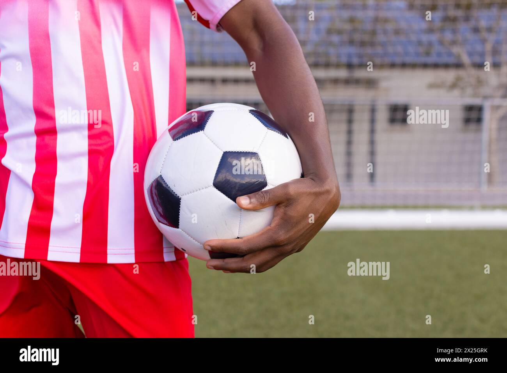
Can the hand, opened 9 centimetres, get around the soccer ball at <215, 175>? (yes/no)
no
